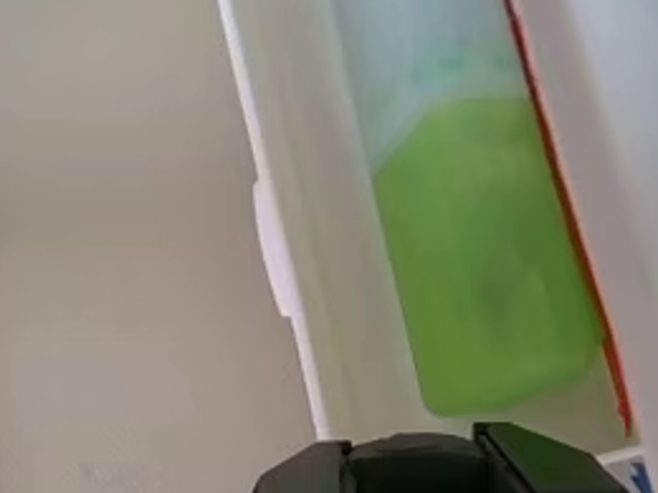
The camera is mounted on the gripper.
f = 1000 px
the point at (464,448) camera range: 9.4 cm
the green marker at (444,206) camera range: 14.5 cm
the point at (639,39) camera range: 15.2 cm
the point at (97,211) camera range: 16.4 cm
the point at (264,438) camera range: 14.7 cm
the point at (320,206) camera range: 15.5 cm
